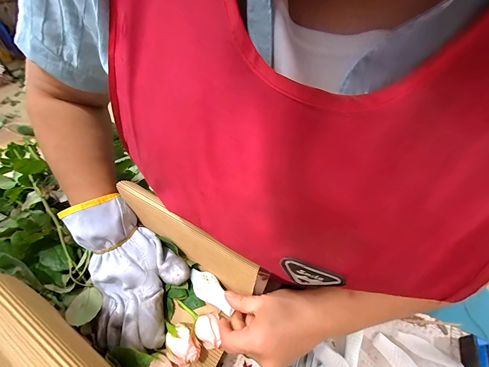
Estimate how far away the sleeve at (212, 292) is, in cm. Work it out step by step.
Edge pixels: (192, 269), (230, 316)
Physical size ≈ 8.2 cm
Size in the image = √((230 − 192)² + (316 − 269)²) = 60 px
Focal length ≈ 220 px
Depth = focal length × physical size / size in the image = 220 × 8.2 / 60 = 30.1 cm
